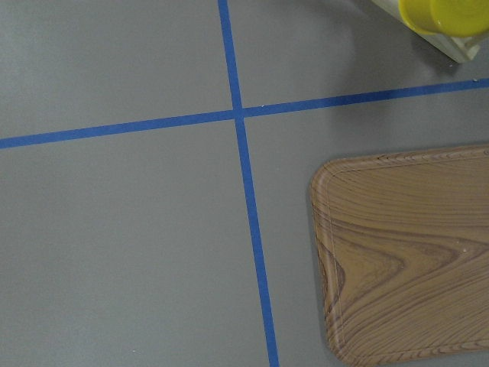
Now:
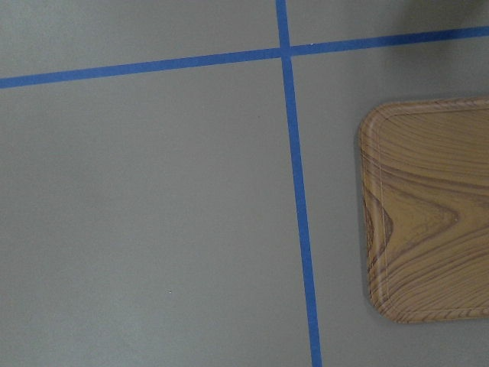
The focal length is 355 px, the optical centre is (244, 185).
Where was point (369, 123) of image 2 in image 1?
[318, 179]
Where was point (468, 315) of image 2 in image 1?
[419, 356]
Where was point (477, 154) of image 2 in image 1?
[417, 204]
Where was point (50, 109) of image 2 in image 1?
[7, 174]
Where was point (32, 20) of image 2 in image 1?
out of view
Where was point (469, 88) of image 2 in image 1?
[408, 143]
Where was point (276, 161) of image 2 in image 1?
[234, 217]
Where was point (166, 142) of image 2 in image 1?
[125, 203]
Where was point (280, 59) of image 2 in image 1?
[233, 120]
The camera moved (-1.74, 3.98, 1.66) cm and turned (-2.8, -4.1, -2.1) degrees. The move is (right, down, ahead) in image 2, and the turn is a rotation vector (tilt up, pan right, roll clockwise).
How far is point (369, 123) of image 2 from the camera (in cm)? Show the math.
Same point in image 1: (318, 179)
Lens distortion: small
With the camera's turn undone = (318, 179) rotated by (2.8, 4.1, 2.1) degrees = (346, 165)
Parallax in y = 165 - 123 = 42 px
Pixels from centre = 165 - 185 = -20 px
Depth = (focal length * move down - pixels from centre * move ahead) / parallax = (355 * 3.98 - (-20) * 1.66) / 42 = (1412.9 - (-33.2)) / 42 = 1446.1 / 42 = 34.4 cm
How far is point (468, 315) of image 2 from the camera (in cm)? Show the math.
Same point in image 1: (419, 356)
Lens distortion: small
With the camera's turn undone = (419, 356) rotated by (2.8, 4.1, 2.1) degrees = (441, 348)
Parallax in y = 348 - 315 = 33 px
Pixels from centre = 348 - 185 = 163 px
Depth = (focal length * move down - pixels from centre * move ahead) / parallax = (355 * 3.98 - 163 * 1.66) / 33 = (1412.9 - 270.58) / 33 = 1142.32 / 33 = 34.6 cm
